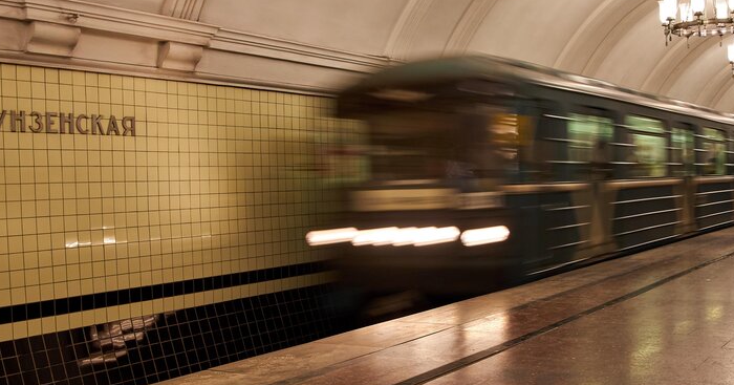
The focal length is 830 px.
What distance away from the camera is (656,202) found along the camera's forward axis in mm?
10173

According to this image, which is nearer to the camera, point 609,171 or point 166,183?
point 166,183

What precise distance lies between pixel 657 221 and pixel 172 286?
6.17 m

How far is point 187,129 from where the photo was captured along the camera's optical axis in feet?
24.4

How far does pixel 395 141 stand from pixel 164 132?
2.00 m

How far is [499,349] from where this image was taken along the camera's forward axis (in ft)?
16.1

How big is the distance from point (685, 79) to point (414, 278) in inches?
630

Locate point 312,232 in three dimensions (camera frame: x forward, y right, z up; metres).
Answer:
(8.66, -0.56, -0.42)

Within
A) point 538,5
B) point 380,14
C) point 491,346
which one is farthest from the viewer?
point 538,5

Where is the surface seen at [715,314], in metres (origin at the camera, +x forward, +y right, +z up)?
(5.76, 2.49, -0.87)

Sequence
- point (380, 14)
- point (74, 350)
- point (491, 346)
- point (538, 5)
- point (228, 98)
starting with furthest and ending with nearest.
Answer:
point (538, 5)
point (380, 14)
point (228, 98)
point (74, 350)
point (491, 346)

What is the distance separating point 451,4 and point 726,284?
5.14 meters

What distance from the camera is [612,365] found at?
4440 millimetres

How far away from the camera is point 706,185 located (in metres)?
12.3

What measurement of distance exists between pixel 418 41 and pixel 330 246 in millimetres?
3621

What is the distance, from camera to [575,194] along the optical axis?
26.5 feet

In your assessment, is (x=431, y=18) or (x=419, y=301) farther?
(x=431, y=18)

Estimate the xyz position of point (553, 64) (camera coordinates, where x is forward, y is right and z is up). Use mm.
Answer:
(14157, 3209, 2201)

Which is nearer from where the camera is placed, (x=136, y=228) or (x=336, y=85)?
(x=136, y=228)

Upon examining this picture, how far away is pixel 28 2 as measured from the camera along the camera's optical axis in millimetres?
5961

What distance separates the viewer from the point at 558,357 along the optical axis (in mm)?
4668

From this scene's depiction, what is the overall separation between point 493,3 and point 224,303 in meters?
5.72

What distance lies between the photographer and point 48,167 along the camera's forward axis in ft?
20.6
